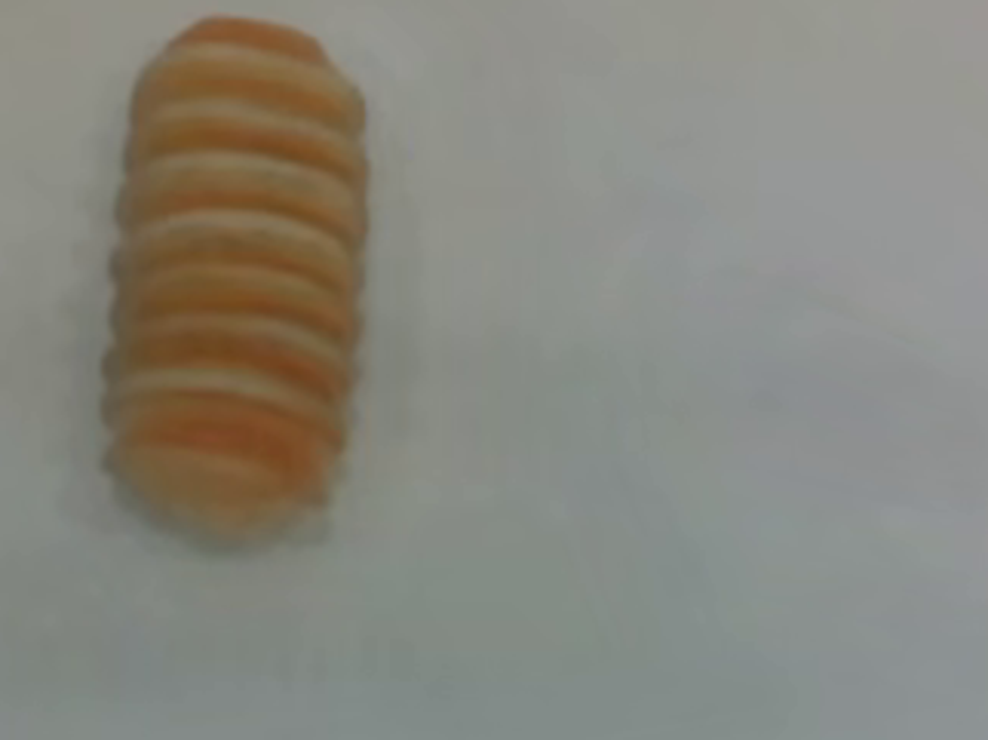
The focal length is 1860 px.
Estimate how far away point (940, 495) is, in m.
0.475
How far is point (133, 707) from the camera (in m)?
0.447
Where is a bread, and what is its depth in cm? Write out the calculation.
Location: (231, 354)
Edge pixels: (114, 269), (356, 289)
Apparent size = sqrt((356 - 114)**2 + (289 - 269)**2) = 243 px
Real size ~ 6.1 cm
Depth = focal length * real size / apparent size = 1860 * 6.1 / 243 = 46.7 cm
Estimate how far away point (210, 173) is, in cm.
46.6
